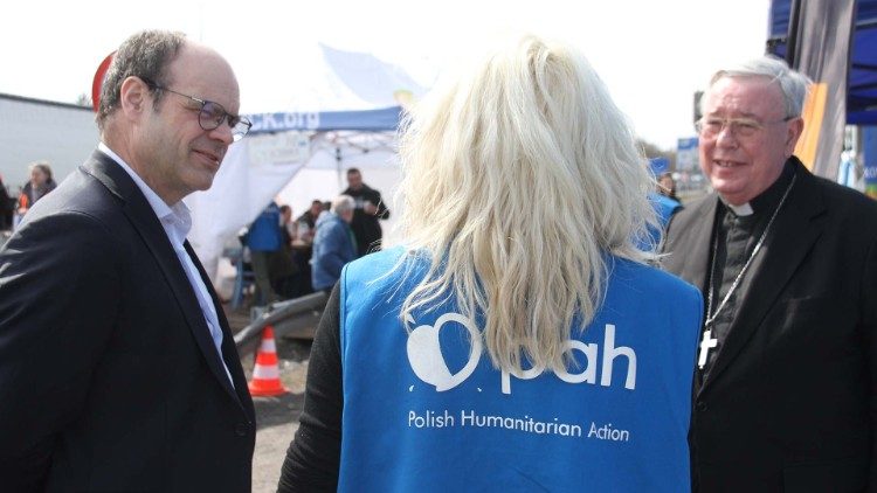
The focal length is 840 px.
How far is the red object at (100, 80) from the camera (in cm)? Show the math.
Opposite edges: (111, 52), (94, 112)
Physical size ≈ 21.6 cm
Apparent size = sqrt((111 - 94)^2 + (112 - 52)^2) = 62 px
Distance = focal length * physical size / apparent size = 840 * 21.6 / 62 = 292.6 cm
